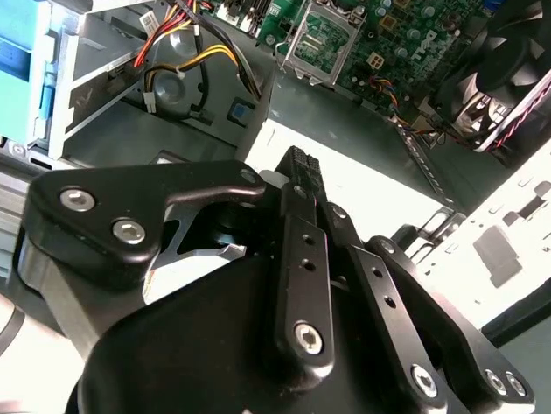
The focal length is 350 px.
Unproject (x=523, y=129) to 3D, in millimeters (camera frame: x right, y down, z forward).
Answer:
(142, -45, 195)

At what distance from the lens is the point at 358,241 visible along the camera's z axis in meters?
0.120

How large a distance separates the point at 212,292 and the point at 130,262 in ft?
0.060

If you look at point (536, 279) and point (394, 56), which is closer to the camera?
point (394, 56)

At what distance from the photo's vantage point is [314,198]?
0.131 metres

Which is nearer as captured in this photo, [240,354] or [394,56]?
[240,354]

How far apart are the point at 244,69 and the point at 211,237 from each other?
0.226 metres

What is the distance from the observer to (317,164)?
162mm

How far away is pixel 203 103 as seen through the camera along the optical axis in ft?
1.134

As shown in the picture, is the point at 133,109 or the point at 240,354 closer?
the point at 240,354

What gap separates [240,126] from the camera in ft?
1.175

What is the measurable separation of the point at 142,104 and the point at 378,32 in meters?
0.229

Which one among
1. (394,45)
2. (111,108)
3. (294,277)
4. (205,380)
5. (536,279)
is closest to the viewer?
(205,380)

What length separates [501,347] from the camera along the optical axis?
1.914 meters

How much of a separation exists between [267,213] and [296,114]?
12.7cm

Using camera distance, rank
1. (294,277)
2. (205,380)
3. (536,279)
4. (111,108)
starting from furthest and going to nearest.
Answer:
1. (536,279)
2. (111,108)
3. (294,277)
4. (205,380)

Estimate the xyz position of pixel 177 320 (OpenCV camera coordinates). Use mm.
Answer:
(-19, 22, 66)

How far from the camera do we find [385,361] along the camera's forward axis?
7.1 centimetres

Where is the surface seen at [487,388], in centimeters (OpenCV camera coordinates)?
(4.9, 4.2, 8.0)

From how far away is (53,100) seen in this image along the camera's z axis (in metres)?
0.196

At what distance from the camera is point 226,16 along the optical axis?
0.954 feet

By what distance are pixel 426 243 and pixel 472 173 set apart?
0.197ft

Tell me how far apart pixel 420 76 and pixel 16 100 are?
0.306 meters
